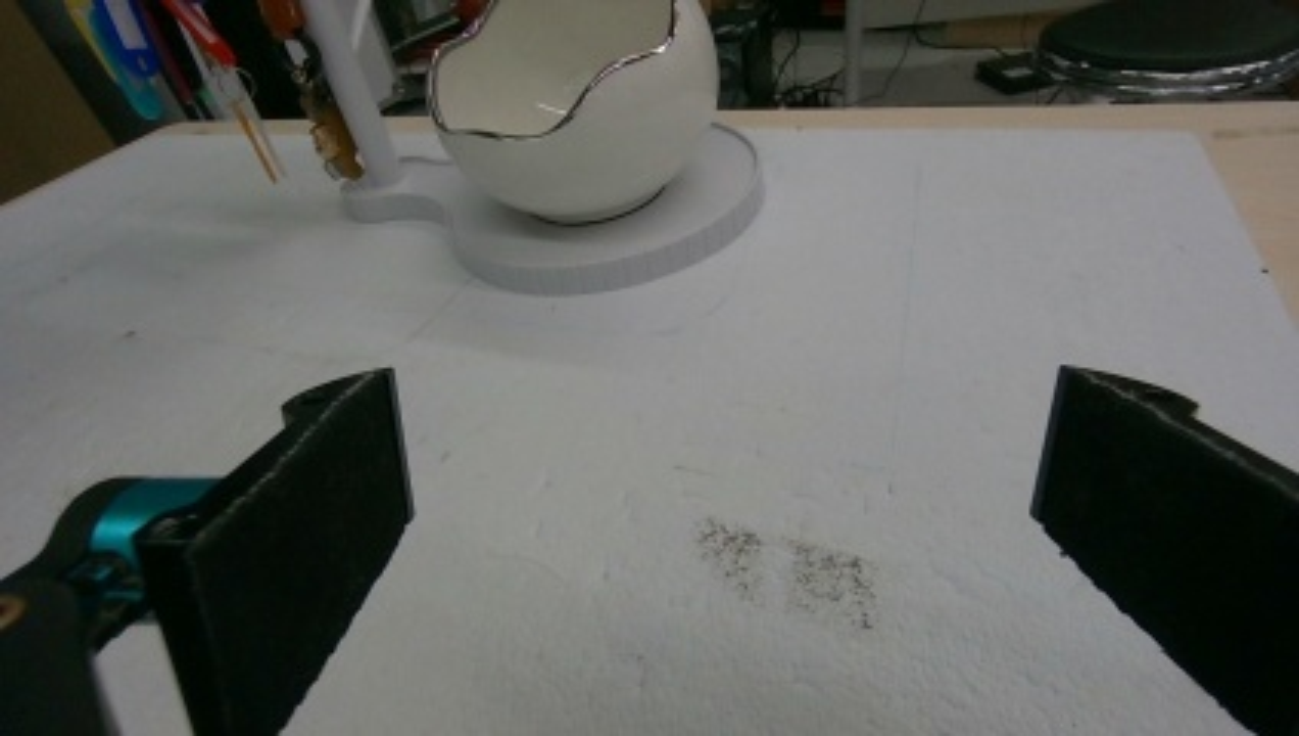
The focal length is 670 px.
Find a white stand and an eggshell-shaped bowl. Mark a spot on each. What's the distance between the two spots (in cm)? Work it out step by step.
White stand: pixel (534, 256), depth: about 30.8 cm
Eggshell-shaped bowl: pixel (592, 118), depth: about 26.1 cm
Difference across the image: about 5.6 cm
Depth difference = 30.8 - 26.1 = 4.7 cm
Straight-line distance = sqrt(difference across the image^2 + depth difference^2) = sqrt(5.6^2 + 4.7^2) = 7.3 cm
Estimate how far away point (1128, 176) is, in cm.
30.7
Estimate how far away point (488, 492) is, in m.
0.223
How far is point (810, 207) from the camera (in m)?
0.329
